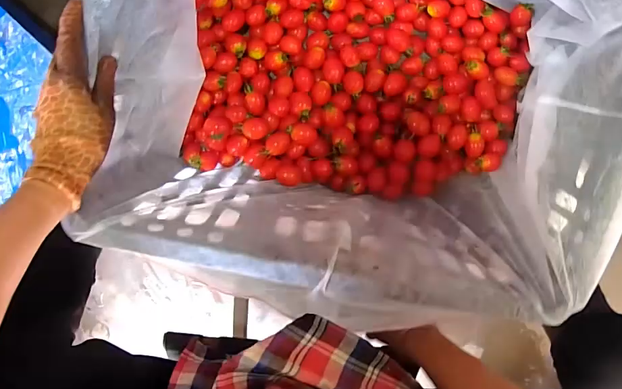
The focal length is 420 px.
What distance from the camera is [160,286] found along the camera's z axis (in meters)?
0.644

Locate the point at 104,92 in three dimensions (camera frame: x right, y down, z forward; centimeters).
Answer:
(-16.6, -8.4, 29.3)

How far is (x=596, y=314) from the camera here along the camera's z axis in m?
0.395

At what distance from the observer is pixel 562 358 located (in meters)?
0.390

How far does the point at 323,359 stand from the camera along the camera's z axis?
0.331 meters

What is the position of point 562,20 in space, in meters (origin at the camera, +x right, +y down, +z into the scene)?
(0.240, -0.189, 0.339)

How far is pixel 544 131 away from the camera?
1.140ft

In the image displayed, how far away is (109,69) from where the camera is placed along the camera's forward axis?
11.83 inches

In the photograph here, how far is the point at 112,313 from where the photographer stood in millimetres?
657

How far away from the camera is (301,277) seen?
319 mm

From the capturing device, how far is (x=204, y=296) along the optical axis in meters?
0.651
